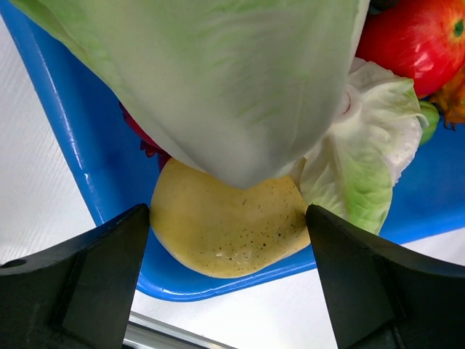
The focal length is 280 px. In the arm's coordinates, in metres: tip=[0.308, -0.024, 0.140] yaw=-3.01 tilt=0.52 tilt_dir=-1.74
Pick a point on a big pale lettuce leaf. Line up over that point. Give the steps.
Big pale lettuce leaf: pixel (219, 81)
Going straight down, the gripper lands at: (229, 213)
Gap right in the picture ≈ -0.012 m
Gap up in the picture ≈ 0.068 m
Picture right, in the arm's axes = (cos(yaw), sin(yaw)) = (cos(-3.01), sin(-3.01)) = (-0.991, -0.131)
Picture up, in the arm's axes = (-sin(yaw), cos(yaw)) = (0.131, -0.991)
Move = gap right · picture right + gap up · picture up = -0.012 · (-0.991, -0.131) + 0.068 · (0.131, -0.991) = (0.021, -0.066) m
Goal = tip + move = (0.308, -0.024) + (0.021, -0.066) = (0.329, -0.090) m
Length of the move = √(0.021² + (-0.066)²) = 0.069 m
Lined up before moving (within 0.02 m)? 0.069 ≥ 0.02, so no
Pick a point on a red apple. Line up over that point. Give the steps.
Red apple: pixel (418, 40)
Going straight down, the gripper lands at: (229, 213)
Gap right in the picture ≈ 0.134 m
Gap up in the picture ≈ 0.091 m
Picture right, in the arm's axes = (cos(yaw), sin(yaw)) = (cos(-3.01), sin(-3.01)) = (-0.991, -0.131)
Picture up, in the arm's axes = (-sin(yaw), cos(yaw)) = (0.131, -0.991)
Move = gap right · picture right + gap up · picture up = 0.134 · (-0.991, -0.131) + 0.091 · (0.131, -0.991) = (-0.121, -0.108) m
Goal = tip + move = (0.308, -0.024) + (-0.121, -0.108) = (0.187, -0.132) m
Length of the move = √((-0.121)² + (-0.108)²) = 0.162 m
Lined up before moving (within 0.02 m)? 0.162 ≥ 0.02, so no
